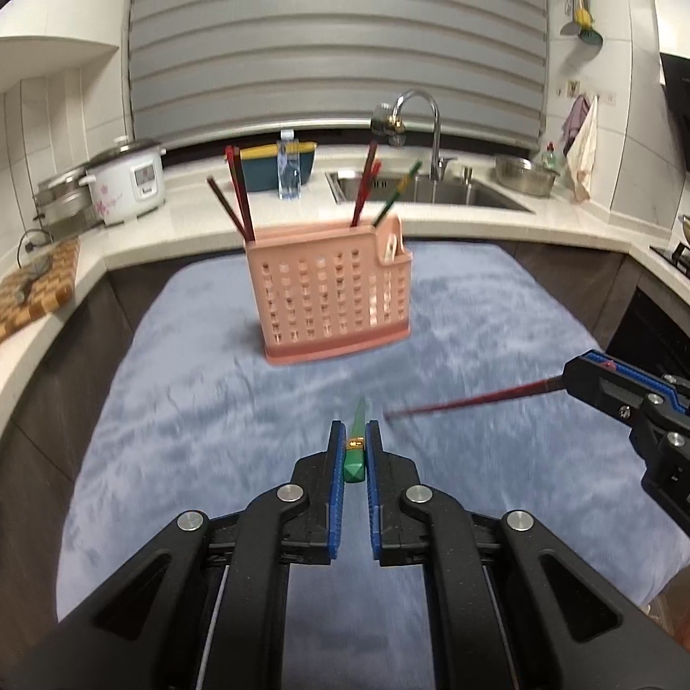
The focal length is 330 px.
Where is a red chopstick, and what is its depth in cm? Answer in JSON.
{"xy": [364, 188], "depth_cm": 35.2}
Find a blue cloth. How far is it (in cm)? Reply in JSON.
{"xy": [201, 425], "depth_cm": 30.9}
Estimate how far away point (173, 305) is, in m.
0.493
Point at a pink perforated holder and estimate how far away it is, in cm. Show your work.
Pixel: (328, 295)
Edge pixels: (255, 299), (410, 275)
Size in pixels = sqrt((410 - 255)^2 + (299 - 275)^2) = 157 px
Real size ≈ 17.9 cm
Depth = focal length * real size / size in pixels = 330 * 17.9 / 157 = 37.6 cm
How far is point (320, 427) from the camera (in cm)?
31.5
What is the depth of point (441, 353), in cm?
39.2
